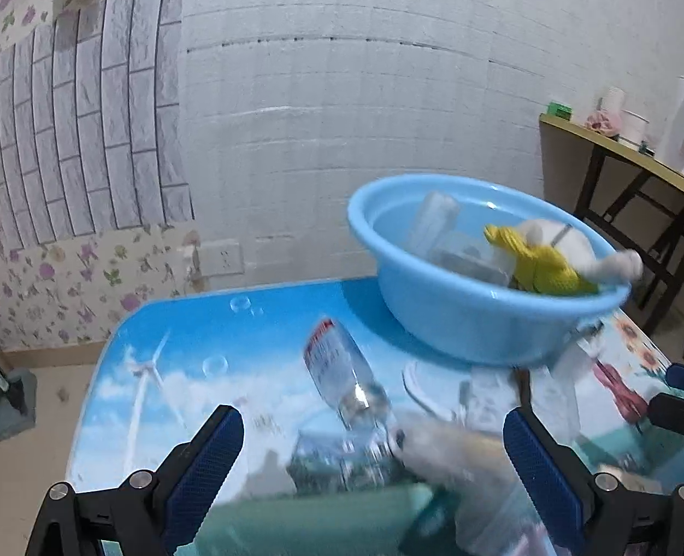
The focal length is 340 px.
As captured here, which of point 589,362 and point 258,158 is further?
point 258,158

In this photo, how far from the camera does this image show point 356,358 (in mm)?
214

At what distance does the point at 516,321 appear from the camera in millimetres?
189

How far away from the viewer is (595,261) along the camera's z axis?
0.608ft

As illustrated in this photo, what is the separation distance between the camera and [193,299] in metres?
0.32

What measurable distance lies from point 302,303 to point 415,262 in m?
0.15

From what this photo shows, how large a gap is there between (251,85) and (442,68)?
0.42 metres

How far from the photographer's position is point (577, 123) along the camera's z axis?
706 millimetres

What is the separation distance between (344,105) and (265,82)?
7.02 inches

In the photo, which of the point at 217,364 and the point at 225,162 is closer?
the point at 217,364

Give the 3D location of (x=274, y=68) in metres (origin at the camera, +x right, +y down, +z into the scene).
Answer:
(-0.148, -0.439, 0.590)

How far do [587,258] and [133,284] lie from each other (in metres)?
0.97

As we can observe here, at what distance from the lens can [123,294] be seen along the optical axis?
0.81 m

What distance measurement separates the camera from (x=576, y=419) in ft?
0.54

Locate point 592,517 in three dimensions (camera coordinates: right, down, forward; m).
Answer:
(0.056, 0.053, 0.044)

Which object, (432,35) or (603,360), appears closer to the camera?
(603,360)

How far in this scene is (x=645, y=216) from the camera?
93.9cm

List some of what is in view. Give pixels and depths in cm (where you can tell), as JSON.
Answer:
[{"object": "clear plastic bottle", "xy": [348, 380]}, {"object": "blue plastic basin", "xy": [457, 326], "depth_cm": 21.6}, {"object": "small table", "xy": [162, 342], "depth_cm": 26.7}, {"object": "yellow cloth", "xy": [539, 265], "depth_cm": 20.3}]
